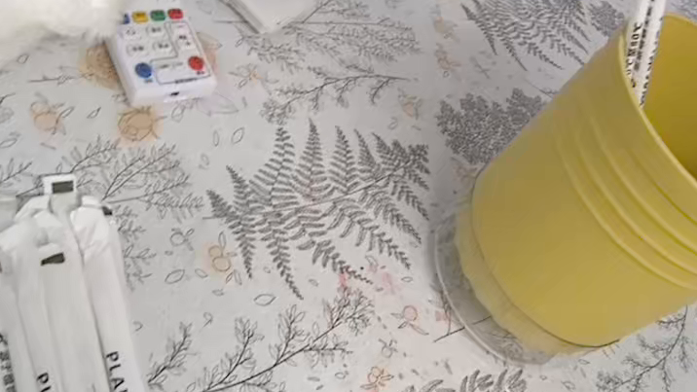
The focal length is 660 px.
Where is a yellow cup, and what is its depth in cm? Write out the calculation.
Pixel: (598, 234)
Endpoints: (572, 78), (686, 304)
Apparent size = sqrt((686 - 572)^2 + (304 - 78)^2) = 253 px
True size ≈ 10.7 cm
Depth = focal length * true size / apparent size = 660 * 10.7 / 253 = 27.9 cm
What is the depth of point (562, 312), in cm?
31.4
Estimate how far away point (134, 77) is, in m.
0.339
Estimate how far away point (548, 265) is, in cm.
30.4
